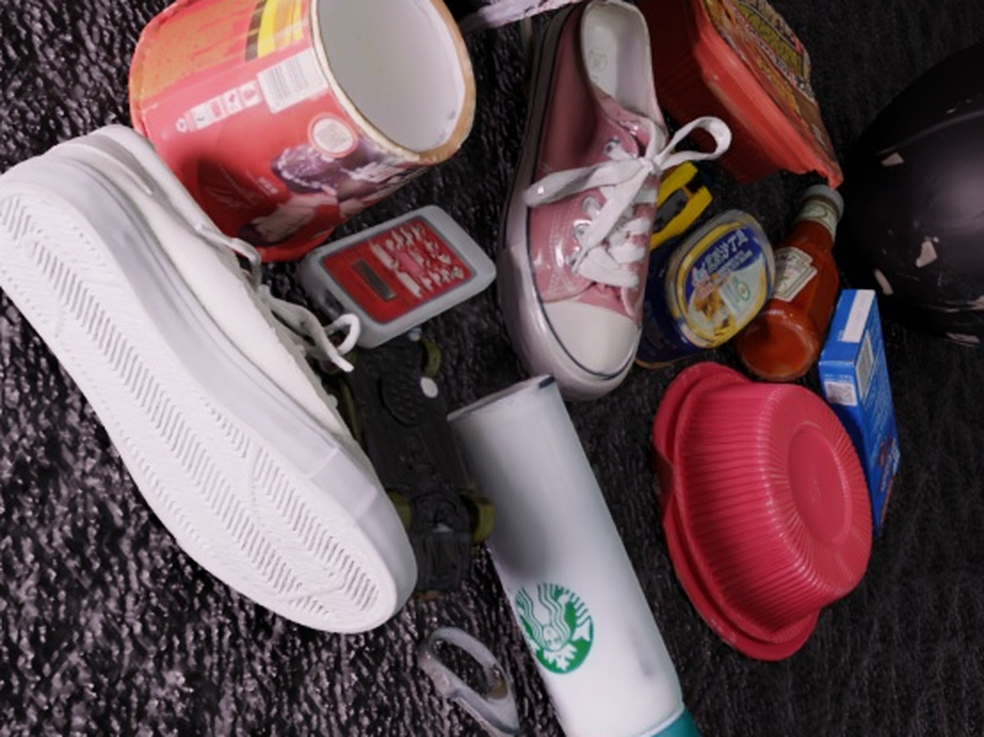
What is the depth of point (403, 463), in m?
0.761
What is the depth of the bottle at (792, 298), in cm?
116.3
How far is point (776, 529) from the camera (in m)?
0.997
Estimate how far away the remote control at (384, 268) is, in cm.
82.1
